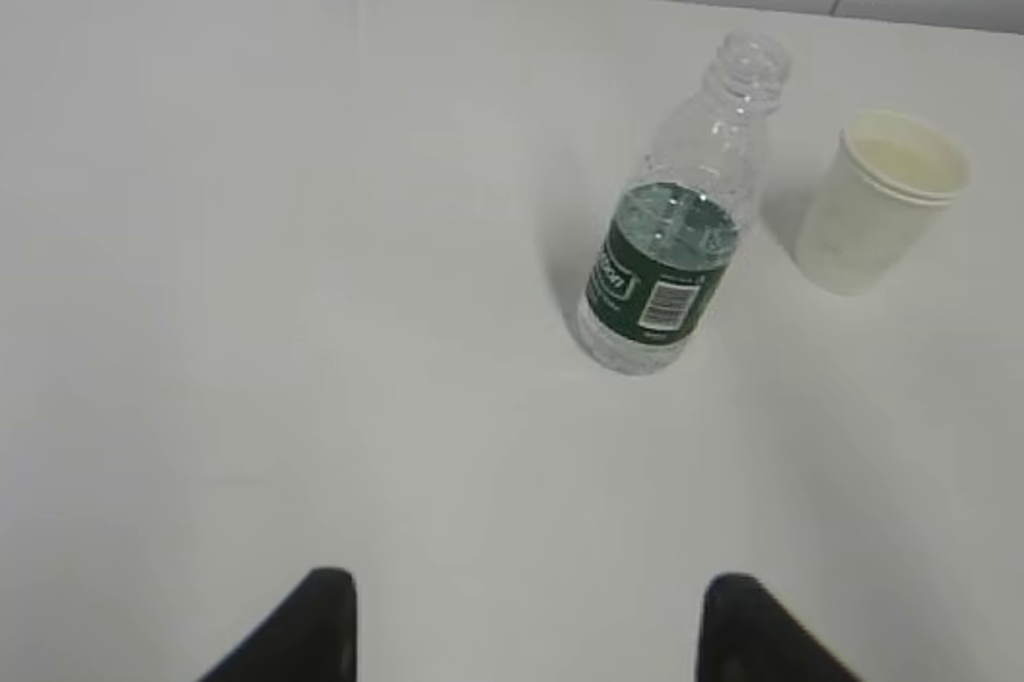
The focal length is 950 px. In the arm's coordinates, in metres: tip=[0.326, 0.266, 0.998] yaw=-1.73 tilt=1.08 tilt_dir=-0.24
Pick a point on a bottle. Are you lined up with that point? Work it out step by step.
Bottle: pixel (671, 255)
Spot straight below the gripper: below the image
Gap right in the image ≈ 0.090 m
Gap up in the image ≈ 0.260 m
Image right, in the arm's axes = (cos(yaw), sin(yaw)) = (cos(-1.73), sin(-1.73)) = (-0.159, -0.987)
Image up, in the arm's axes = (-sin(yaw), cos(yaw)) = (0.987, -0.159)
Move = gap right × image right + gap up × image up = 0.090 × (-0.159, -0.987) + 0.260 × (0.987, -0.159) = (0.242, -0.130) m
Goal = tip + move = (0.326, 0.266) + (0.242, -0.130) = (0.568, 0.136) m
Distance to move = √(0.242² + (-0.130)²) = 0.275 m
Lined up (within 0.02 m)? 0.275 ≥ 0.02, so no
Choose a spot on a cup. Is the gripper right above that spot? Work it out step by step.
Cup: pixel (881, 203)
Spot straight below the gripper: below the image
Gap right in the image ≈ 0.216 m
Gap up in the image ≈ 0.341 m
Image right, in the arm's axes = (cos(yaw), sin(yaw)) = (cos(-1.73), sin(-1.73)) = (-0.159, -0.987)
Image up, in the arm's axes = (-sin(yaw), cos(yaw)) = (0.987, -0.159)
Move = gap right × image right + gap up × image up = 0.216 × (-0.159, -0.987) + 0.341 × (0.987, -0.159) = (0.302, -0.267) m
Goal = tip + move = (0.326, 0.266) + (0.302, -0.267) = (0.628, -0.001) m
Distance to move = √(0.302² + (-0.267)²) = 0.403 m
Lined up (within 0.02 m)? 0.403 ≥ 0.02, so no
